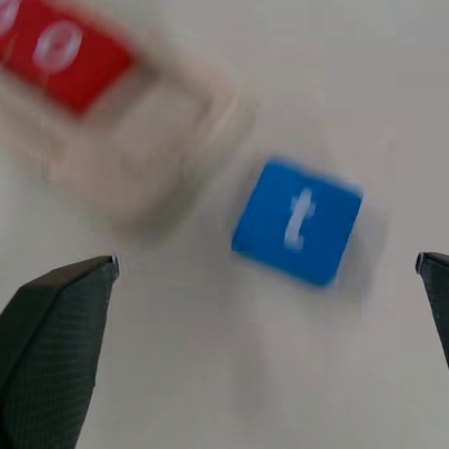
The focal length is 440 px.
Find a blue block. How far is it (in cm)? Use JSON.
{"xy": [295, 227], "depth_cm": 14.7}
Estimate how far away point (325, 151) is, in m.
0.176
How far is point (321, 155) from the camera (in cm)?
17.5
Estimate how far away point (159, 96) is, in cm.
17.4
